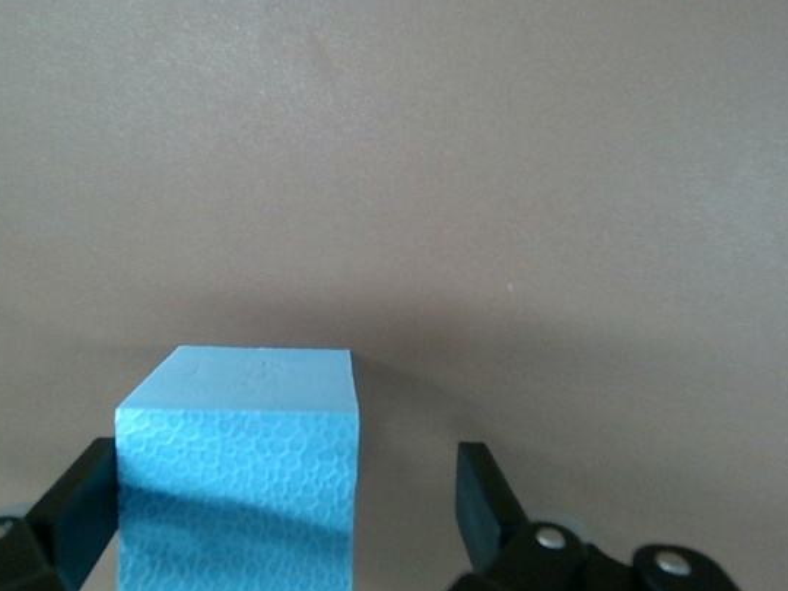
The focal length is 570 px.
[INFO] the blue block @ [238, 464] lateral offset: Left 12 mm
